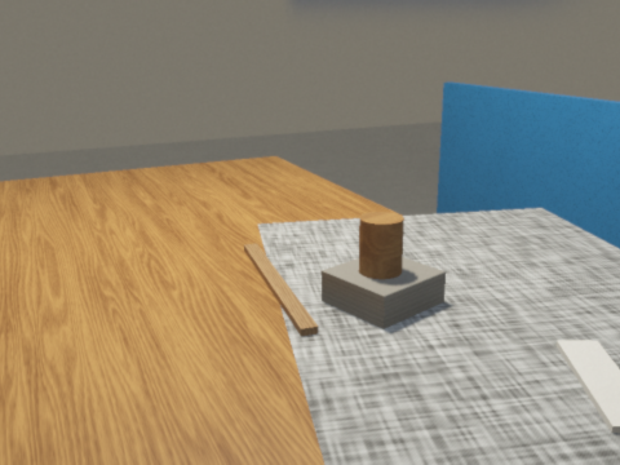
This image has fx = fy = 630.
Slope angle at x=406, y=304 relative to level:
90°
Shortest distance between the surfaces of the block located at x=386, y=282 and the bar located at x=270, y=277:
2.1 cm
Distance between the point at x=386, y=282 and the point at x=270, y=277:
11.6 cm
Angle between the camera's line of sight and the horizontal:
18°
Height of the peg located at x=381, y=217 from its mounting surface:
4.5 cm
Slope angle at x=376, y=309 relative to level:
90°
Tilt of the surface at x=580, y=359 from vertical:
90°
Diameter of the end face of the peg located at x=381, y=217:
3.5 cm
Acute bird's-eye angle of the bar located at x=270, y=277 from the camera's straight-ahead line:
17°
